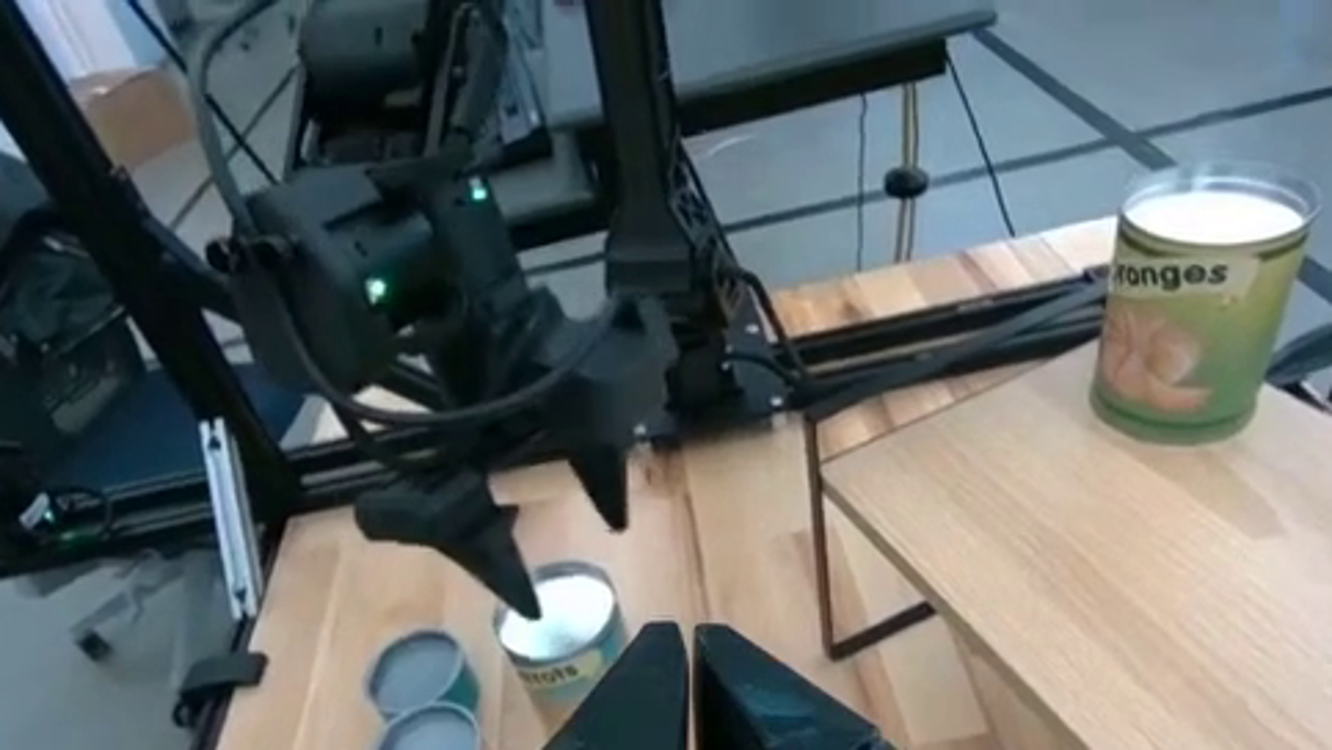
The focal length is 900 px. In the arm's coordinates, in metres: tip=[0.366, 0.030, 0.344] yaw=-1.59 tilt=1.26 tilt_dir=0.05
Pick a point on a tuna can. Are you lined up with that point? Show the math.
Tuna can: at (566, 646)
Going straight down, the gripper lands: below the picture
Gap right in the picture ≈ -0.090 m
Gap up in the picture ≈ 0.234 m
Picture right, in the arm's axes = (cos(yaw), sin(yaw)) = (cos(-1.59), sin(-1.59)) = (-0.019, -1.000)
Picture up, in the arm's axes = (-sin(yaw), cos(yaw)) = (1.000, -0.019)
Move = gap right × picture right + gap up × picture up = -0.090 × (-0.019, -1.000) + 0.234 × (1.000, -0.019) = (0.236, 0.086) m
Target = tip + move = (0.366, 0.030) + (0.236, 0.086) = (0.602, 0.116) m
Length of the move = √(0.236² + 0.086²) = 0.251 m
Lined up (within 0.02 m)? 0.251 ≥ 0.02, so no
